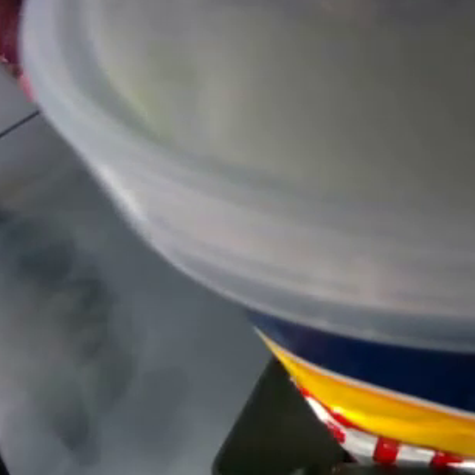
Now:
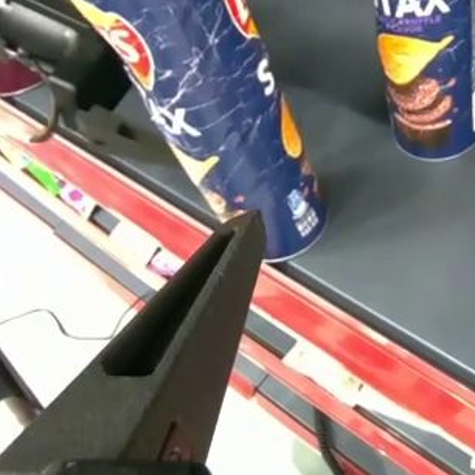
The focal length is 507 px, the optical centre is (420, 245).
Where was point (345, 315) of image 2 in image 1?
out of view
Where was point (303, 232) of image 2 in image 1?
out of view
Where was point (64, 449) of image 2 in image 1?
on the gripper
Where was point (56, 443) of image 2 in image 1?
on the gripper
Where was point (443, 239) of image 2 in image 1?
out of view
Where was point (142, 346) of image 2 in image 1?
on the gripper
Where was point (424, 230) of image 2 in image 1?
out of view
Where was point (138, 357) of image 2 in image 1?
on the gripper
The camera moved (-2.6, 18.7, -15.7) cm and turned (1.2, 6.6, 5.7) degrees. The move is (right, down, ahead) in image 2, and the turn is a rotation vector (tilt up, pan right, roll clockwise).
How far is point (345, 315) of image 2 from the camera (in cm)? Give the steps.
Match in image 1: out of view, so can't triangulate
Estimated depth: about 29.1 cm
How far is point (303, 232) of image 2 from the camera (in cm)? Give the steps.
Match in image 1: out of view, so can't triangulate
Estimated depth: about 31.4 cm
